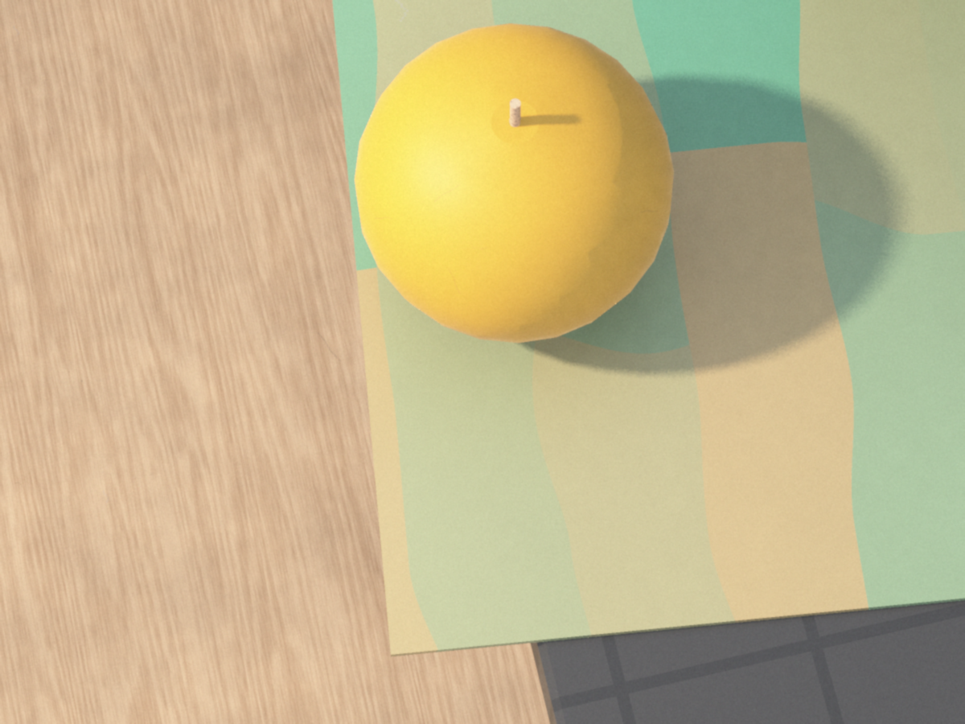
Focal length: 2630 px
Looking through the camera, the spot at pixel (299, 436) is about one hundred sixty centimetres away.
Looking through the camera, the spot at pixel (507, 168) is about sixty centimetres away.
Looking through the camera, the spot at pixel (340, 158) is about one hundred sixty-six centimetres away.
Looking through the camera, the spot at pixel (348, 291) is about one hundred sixty-three centimetres away.
Looking through the camera, the spot at pixel (522, 298) is about sixty-one centimetres away.
Looking through the camera, the spot at pixel (745, 343) is about sixty-six centimetres away.
The spot at pixel (501, 139) is at a depth of sixty centimetres.
